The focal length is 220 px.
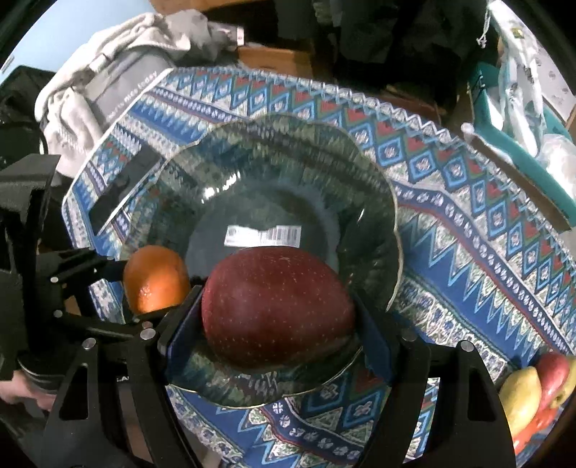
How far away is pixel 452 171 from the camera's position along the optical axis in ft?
0.470

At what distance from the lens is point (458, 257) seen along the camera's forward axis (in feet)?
0.437

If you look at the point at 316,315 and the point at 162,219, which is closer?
the point at 316,315

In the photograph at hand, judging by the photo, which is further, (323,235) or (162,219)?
(162,219)

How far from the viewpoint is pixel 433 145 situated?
0.171 metres

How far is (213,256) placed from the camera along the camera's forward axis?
0.206 m

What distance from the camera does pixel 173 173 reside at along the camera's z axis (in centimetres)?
21.5

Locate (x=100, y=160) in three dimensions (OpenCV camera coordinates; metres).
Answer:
(-0.345, -0.140, 0.311)

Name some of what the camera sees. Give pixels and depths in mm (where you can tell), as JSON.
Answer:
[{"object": "teal bin", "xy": [521, 143]}, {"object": "blue patterned cloth", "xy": [468, 234], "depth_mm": 135}, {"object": "dark red apple", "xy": [277, 309], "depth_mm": 79}]

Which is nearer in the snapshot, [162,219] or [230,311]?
[230,311]

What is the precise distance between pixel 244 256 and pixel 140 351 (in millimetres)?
60

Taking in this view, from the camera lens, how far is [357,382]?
12.0 cm

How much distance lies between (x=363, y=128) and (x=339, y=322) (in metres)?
0.197

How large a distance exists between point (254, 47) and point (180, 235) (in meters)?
0.766

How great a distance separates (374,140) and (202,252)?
20.7cm

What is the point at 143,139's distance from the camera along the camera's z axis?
0.306 meters

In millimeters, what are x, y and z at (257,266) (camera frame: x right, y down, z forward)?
(-9, 13, 89)

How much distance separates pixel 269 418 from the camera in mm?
130
